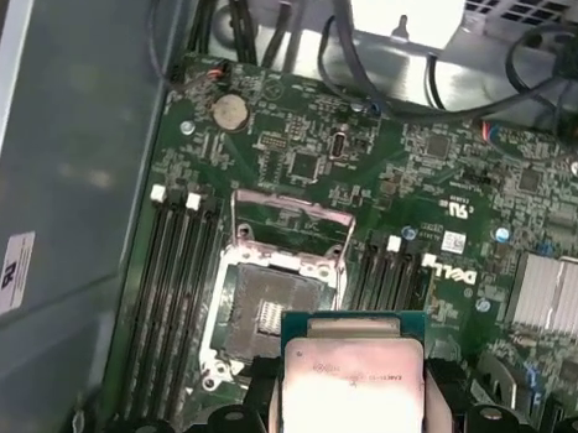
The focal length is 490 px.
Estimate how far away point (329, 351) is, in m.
0.14
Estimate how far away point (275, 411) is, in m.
0.13
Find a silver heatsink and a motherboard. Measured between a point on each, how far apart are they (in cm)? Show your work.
Silver heatsink: pixel (553, 301), depth ≈ 28.4 cm
Motherboard: pixel (470, 225), depth ≈ 29.3 cm
Difference in the image plane ≈ 6.3 cm
Depth difference = 29.3 − 28.4 = 0.9 cm
Straight-line distance = √(difference in the image plane² + depth difference²) = √(6.3² + 0.9²) = 6.4 cm
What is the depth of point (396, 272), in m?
0.29
